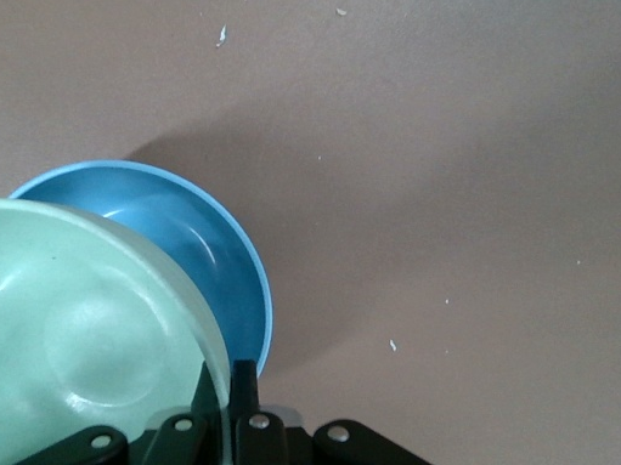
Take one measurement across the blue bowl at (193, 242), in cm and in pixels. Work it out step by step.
Actual size ≈ 11.0 cm
Opposite edges: (68, 165), (272, 317)
Size in pixels = √((272 - 68)² + (317 - 165)²) = 254 px
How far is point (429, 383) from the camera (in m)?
0.261
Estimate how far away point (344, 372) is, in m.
0.261
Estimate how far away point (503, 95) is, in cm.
23.1
